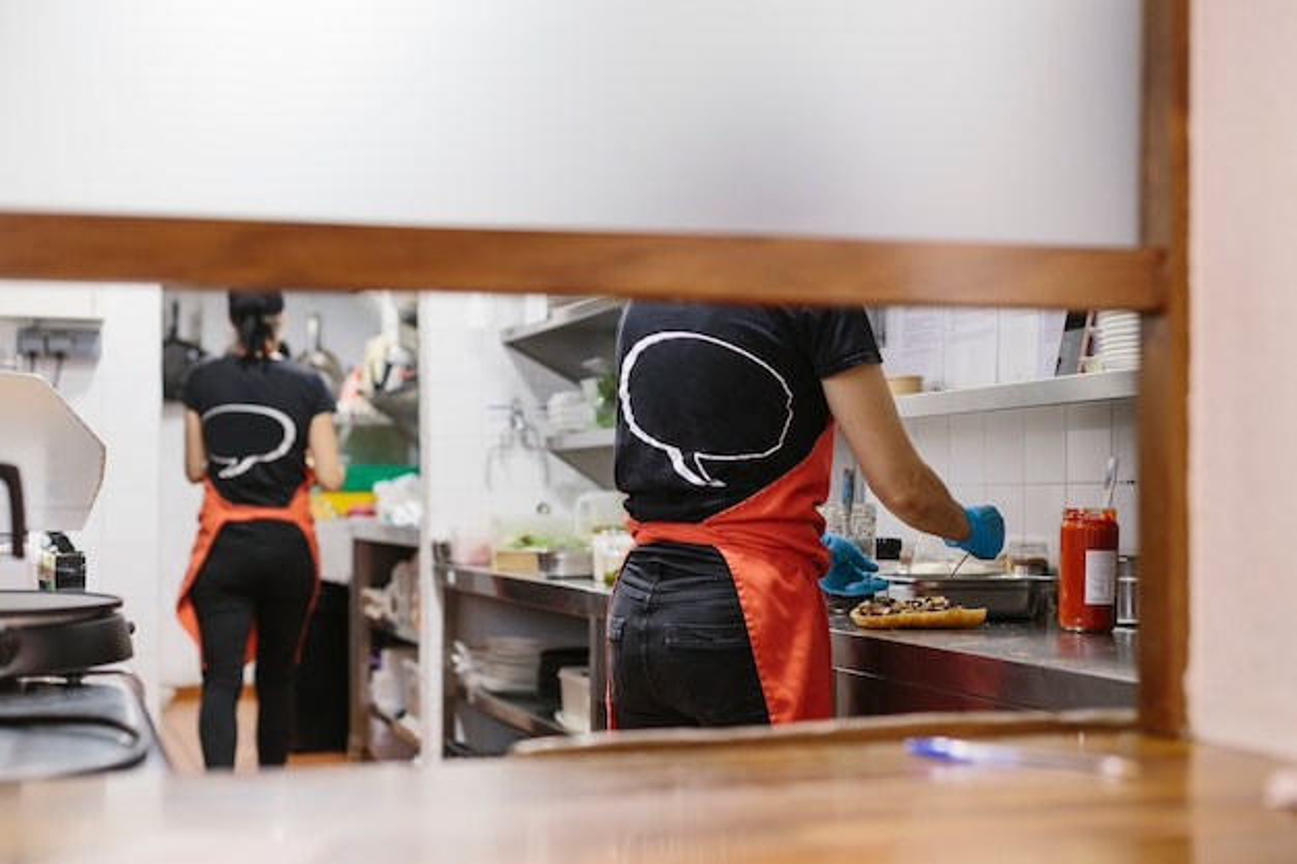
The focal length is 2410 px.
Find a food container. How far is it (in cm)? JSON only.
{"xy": [981, 593], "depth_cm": 335.3}
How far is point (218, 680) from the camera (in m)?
4.61
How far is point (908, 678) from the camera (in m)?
3.02
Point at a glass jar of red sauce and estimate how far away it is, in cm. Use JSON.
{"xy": [1088, 570], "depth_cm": 321.9}
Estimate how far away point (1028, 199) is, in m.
2.04
